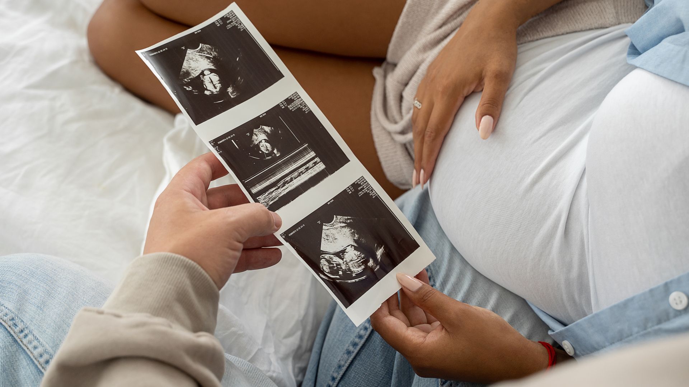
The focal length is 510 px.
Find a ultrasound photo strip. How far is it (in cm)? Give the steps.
Location: (214, 67)
Opposite edges: (149, 65), (273, 63)
Span in the image = √((273 − 149)² + (65 − 63)²) = 124 px
Real span ≈ 12.3 cm
Distance = focal length × real span ÷ span in the image = 510 × 12.3 ÷ 124 = 50.6 cm
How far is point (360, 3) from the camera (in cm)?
63.5
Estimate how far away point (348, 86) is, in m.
0.689
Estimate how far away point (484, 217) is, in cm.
49.8
